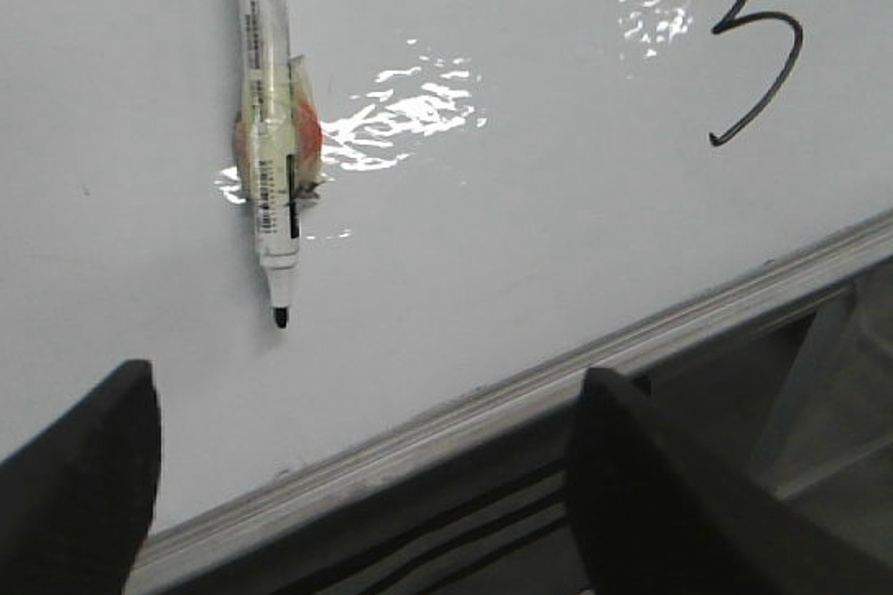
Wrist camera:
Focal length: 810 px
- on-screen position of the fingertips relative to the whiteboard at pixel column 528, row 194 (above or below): below
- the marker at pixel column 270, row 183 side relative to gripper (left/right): left
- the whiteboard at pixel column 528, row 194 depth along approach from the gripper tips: 18.8 cm
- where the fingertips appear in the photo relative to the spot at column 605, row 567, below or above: above
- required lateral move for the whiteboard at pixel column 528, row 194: right
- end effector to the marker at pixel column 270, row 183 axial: 14.4 cm
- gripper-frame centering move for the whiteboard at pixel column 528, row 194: right: 6.4 cm and down: 3.7 cm
